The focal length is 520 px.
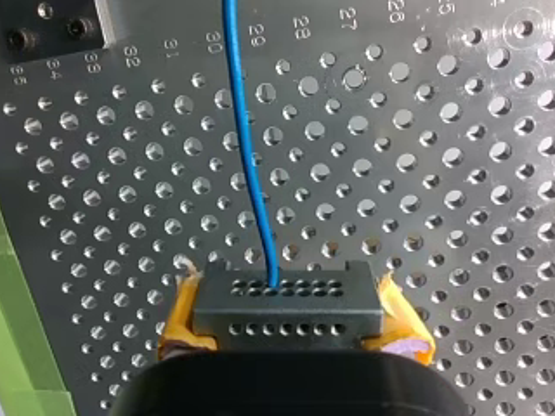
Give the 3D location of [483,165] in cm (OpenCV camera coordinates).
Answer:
(9.2, -1.9, 23.6)

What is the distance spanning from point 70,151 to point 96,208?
0.104 feet

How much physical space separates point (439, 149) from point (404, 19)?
0.06 m

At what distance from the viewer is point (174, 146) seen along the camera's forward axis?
0.26 meters

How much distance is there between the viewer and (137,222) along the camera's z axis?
273 millimetres

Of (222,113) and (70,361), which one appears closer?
(222,113)

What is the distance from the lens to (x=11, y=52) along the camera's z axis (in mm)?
248

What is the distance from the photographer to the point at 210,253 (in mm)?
273

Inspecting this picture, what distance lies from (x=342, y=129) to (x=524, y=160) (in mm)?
81

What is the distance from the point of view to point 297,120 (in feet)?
0.80

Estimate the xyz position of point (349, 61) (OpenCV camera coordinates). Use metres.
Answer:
(0.031, -0.064, 0.230)

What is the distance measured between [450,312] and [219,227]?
124 mm

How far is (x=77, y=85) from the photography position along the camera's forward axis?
254 mm

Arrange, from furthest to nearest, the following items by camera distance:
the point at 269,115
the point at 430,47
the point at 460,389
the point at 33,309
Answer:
the point at 33,309, the point at 460,389, the point at 269,115, the point at 430,47

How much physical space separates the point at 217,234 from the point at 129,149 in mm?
61

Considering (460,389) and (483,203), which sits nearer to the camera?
(483,203)

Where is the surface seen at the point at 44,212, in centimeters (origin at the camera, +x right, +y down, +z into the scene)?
(-12.5, 0.2, 28.1)

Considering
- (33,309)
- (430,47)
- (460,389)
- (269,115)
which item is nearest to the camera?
(430,47)

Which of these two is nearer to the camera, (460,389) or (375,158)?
(375,158)

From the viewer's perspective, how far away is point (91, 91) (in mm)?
253

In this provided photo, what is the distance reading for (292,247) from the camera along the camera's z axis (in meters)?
0.27

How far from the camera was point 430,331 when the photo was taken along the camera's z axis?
10.54 inches

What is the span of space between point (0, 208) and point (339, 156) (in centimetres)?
18.4
